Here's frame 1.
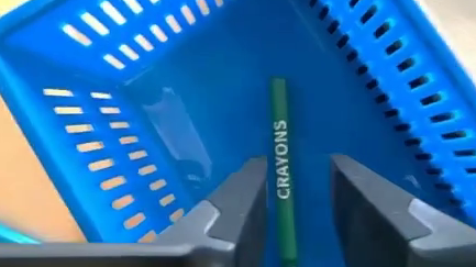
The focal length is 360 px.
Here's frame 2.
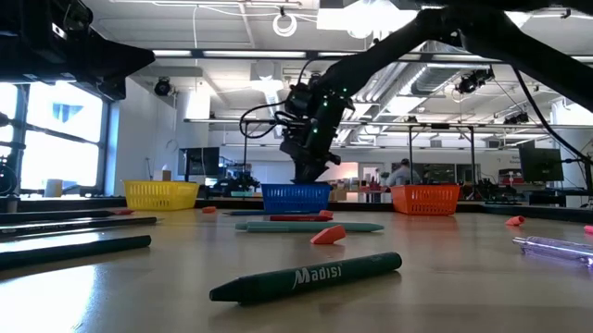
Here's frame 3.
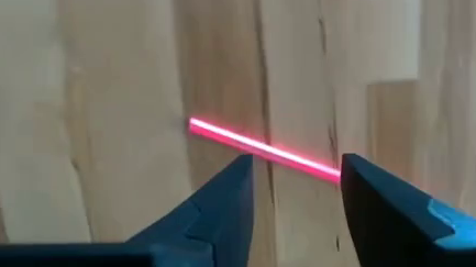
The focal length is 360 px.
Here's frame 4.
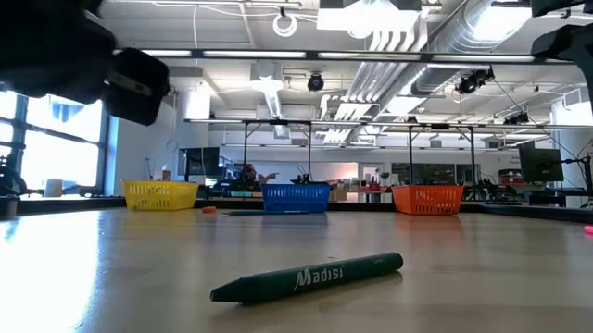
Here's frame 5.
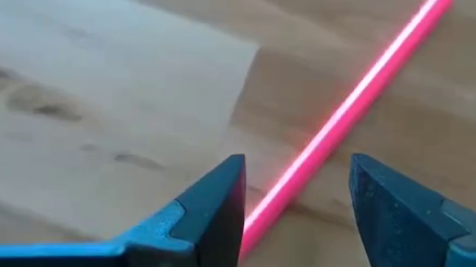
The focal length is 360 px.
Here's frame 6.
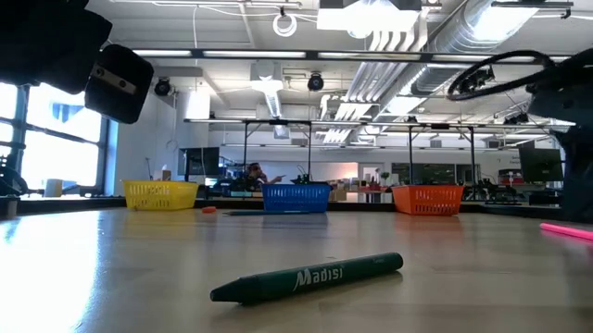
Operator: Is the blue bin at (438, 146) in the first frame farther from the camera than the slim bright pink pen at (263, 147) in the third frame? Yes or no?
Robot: No.
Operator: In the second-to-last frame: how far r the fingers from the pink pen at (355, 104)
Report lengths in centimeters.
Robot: Approx. 3.8 cm.
